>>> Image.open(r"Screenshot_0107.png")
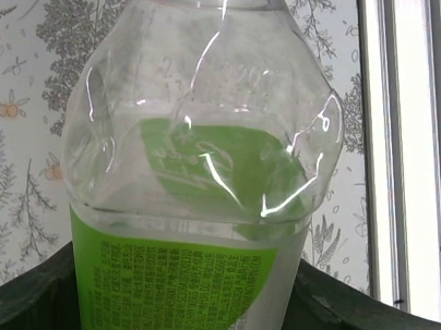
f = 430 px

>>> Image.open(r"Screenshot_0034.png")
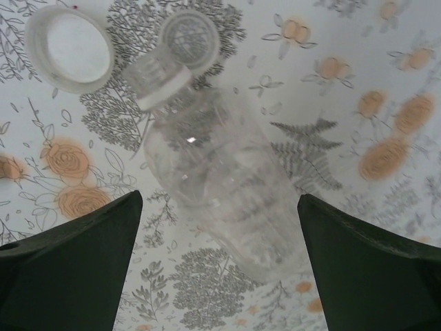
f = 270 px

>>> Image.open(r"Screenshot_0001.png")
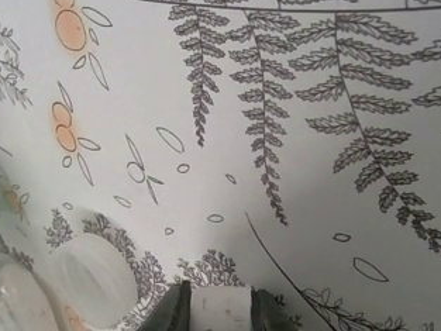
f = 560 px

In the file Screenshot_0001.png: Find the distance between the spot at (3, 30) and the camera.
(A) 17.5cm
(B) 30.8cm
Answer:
(A) 17.5cm
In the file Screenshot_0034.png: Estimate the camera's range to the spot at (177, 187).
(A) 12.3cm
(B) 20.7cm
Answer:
(B) 20.7cm
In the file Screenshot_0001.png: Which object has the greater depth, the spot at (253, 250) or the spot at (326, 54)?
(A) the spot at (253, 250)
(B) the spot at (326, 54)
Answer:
(A) the spot at (253, 250)
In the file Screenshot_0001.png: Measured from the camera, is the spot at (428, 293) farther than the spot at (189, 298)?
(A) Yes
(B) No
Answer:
(B) No
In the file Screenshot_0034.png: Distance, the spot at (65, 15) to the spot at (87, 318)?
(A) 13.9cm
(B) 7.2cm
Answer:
(A) 13.9cm
